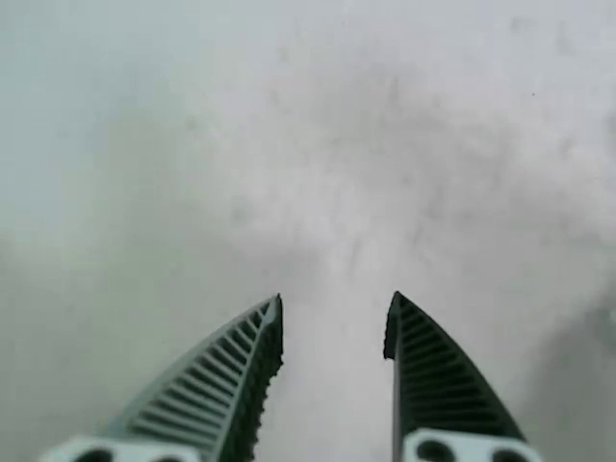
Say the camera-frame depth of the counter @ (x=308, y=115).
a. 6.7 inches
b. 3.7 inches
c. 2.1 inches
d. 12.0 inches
a
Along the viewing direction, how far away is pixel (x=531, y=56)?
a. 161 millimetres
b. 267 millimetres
a
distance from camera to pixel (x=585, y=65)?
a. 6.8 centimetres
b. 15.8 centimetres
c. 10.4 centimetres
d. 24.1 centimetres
b
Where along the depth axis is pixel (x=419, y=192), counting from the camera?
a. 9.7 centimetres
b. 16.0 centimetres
b
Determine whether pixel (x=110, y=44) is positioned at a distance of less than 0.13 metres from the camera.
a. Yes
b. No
b
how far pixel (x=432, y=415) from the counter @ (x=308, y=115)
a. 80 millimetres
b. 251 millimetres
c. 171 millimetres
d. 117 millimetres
d
